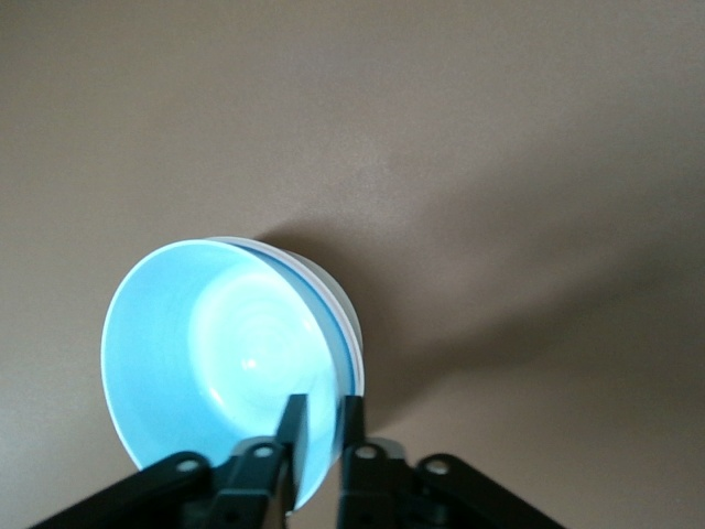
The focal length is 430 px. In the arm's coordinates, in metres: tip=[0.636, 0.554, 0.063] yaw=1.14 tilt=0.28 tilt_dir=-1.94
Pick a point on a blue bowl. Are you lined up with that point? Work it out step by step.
Blue bowl: at (219, 352)
Where the gripper would land: (366, 365)
Error right in the image ~ -0.072 m
Error up in the image ~ 0.009 m
Image right, in the arm's axes = (cos(yaw), sin(yaw)) = (cos(1.14), sin(1.14)) = (0.418, 0.909)
Image up, in the arm's axes = (-sin(yaw), cos(yaw)) = (-0.909, 0.418)
Move = error right * image right + error up * image up = -0.072 * (0.418, 0.909) + 0.009 * (-0.909, 0.418) = (-0.038, -0.062) m
Target = tip + move = (0.636, 0.554) + (-0.038, -0.062) = (0.598, 0.492) m
Length of the move = sqrt((-0.038)**2 + (-0.062)**2) = 0.073 m
Lined up (within 0.02 m)? 0.073 >= 0.02, so no
